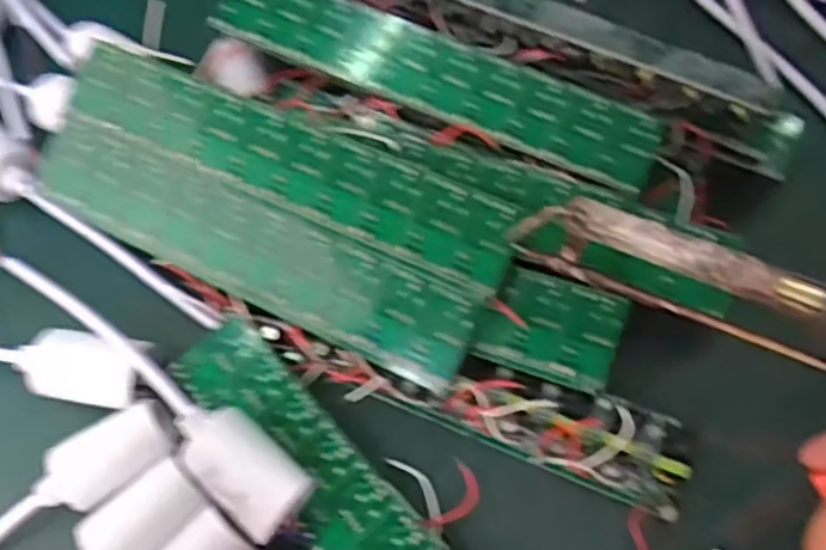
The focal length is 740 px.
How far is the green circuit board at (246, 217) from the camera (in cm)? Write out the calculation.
Edge pixels: (67, 114), (485, 309)
True size ≈ 18.8 cm
Apparent size = √((485 − 67)² + (309 − 114)²) = 461 px
Distance = focal length × true size / apparent size = 740 × 18.8 / 461 = 30.2 cm
